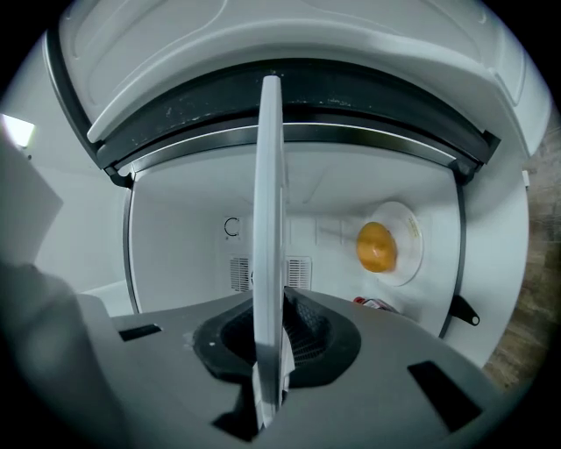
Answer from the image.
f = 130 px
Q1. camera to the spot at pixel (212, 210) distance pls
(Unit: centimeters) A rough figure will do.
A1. 27 centimeters

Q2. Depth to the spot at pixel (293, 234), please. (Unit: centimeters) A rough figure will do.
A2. 31 centimeters

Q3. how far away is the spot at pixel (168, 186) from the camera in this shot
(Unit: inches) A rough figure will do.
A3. 6 inches

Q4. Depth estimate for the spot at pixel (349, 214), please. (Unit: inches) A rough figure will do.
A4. 11 inches

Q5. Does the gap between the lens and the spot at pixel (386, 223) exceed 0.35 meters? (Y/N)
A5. N

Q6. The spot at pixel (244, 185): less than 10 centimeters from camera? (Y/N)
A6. N

